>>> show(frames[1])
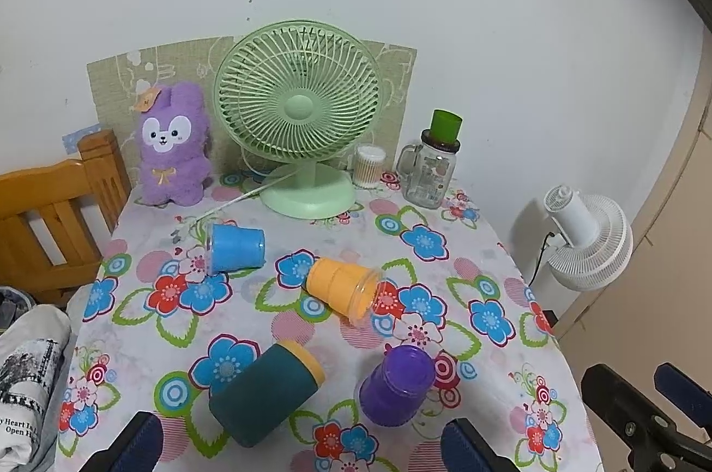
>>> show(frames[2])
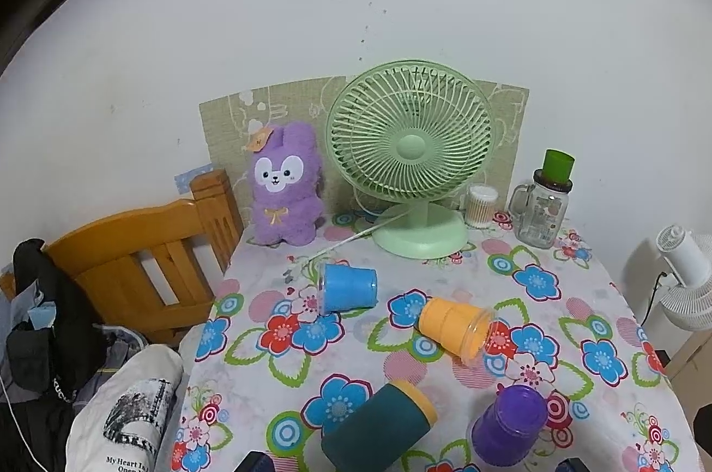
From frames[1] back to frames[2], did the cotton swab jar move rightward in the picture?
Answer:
Yes.
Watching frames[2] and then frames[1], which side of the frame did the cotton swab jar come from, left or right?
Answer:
Right.
